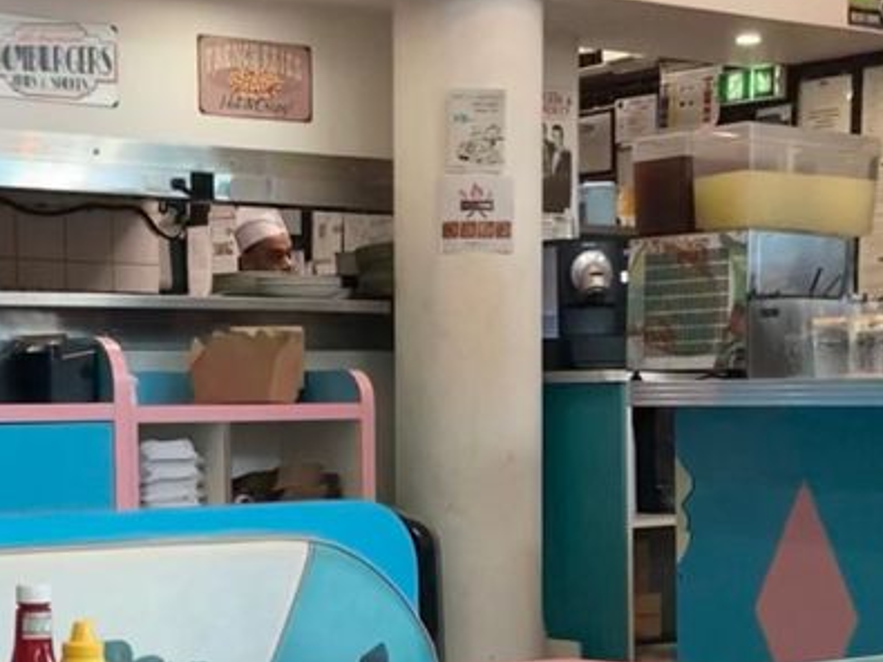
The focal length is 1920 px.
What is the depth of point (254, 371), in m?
5.73
